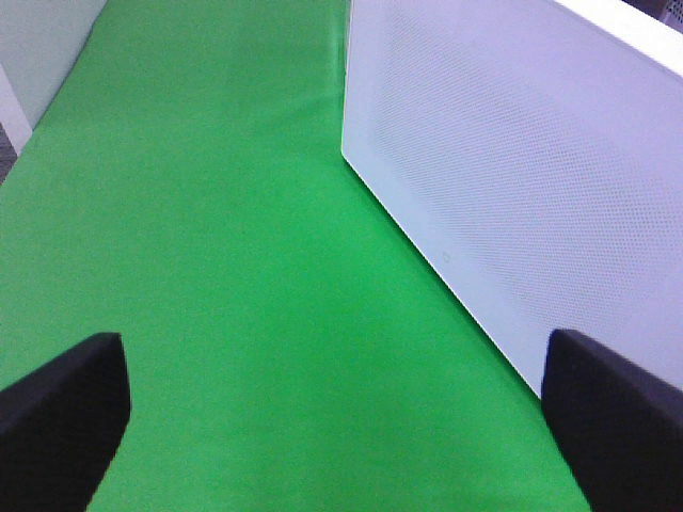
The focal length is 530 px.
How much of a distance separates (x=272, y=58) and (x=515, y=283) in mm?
457

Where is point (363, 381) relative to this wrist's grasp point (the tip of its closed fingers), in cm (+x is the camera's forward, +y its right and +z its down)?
(26.9, 1.8, 7.8)

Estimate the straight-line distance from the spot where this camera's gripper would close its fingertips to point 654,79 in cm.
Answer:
20.0

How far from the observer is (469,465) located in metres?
0.353

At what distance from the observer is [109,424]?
0.363 ft

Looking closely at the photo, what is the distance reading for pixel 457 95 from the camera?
351 millimetres

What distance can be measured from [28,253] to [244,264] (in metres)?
0.187

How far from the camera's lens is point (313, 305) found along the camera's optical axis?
1.418 feet

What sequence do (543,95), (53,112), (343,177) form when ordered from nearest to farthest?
1. (543,95)
2. (343,177)
3. (53,112)

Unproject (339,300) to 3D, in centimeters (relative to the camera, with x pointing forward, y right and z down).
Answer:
(43.7, 0.0, 5.6)

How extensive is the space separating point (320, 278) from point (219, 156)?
0.192 metres

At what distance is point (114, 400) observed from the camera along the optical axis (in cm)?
11.3

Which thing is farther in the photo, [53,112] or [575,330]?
[53,112]

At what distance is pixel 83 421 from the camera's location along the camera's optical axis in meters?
0.101

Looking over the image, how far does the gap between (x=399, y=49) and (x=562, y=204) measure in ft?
0.563

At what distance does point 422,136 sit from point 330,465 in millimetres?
244

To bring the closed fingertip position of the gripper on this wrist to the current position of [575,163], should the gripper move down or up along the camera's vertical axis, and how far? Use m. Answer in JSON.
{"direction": "up", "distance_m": 0.069}

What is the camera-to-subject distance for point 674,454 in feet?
0.261

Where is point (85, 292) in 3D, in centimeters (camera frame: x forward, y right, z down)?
(43.5, -20.8, 4.9)

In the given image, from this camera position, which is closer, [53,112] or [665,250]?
[665,250]

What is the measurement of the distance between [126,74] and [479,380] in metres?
0.535

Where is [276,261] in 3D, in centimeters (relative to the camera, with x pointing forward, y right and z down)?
(46.1, -5.5, 2.6)

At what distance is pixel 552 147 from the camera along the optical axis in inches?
11.56

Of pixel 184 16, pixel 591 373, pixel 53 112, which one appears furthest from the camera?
pixel 184 16

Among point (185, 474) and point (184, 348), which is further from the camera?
point (184, 348)

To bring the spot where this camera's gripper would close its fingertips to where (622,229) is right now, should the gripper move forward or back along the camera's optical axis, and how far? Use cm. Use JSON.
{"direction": "forward", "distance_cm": 14.9}

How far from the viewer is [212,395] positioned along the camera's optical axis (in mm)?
380
